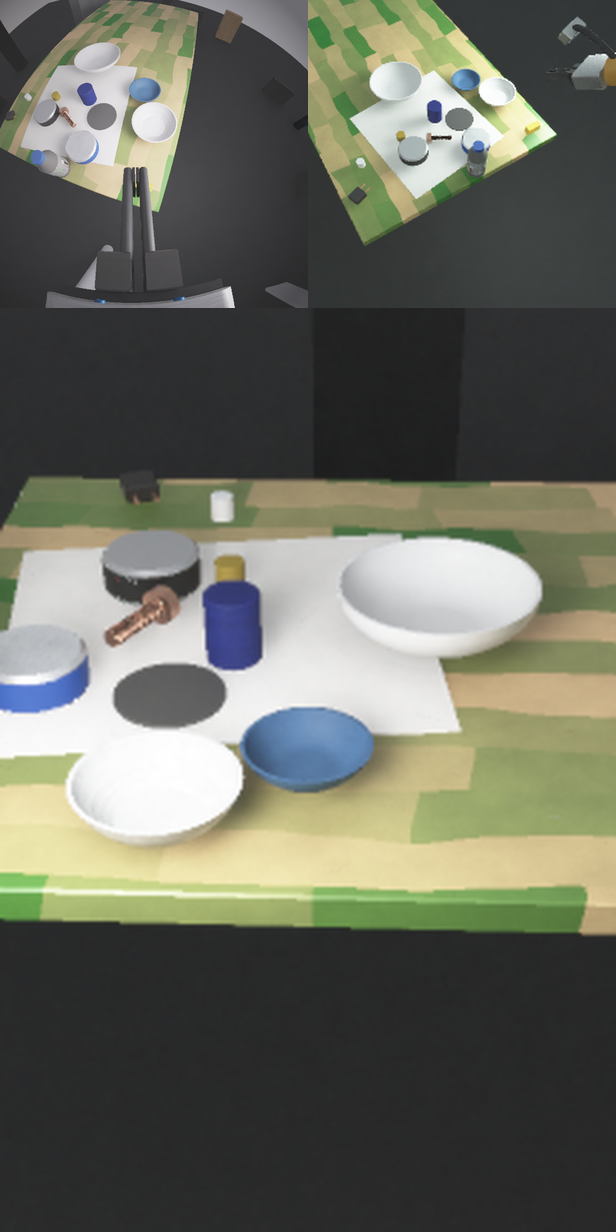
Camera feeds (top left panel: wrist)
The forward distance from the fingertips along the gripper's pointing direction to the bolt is 30 centimeters.
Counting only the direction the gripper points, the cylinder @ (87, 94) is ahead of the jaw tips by 31 centimeters.
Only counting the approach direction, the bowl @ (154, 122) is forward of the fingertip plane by 29 centimeters.
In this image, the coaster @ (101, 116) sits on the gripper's left.
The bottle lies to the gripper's left.
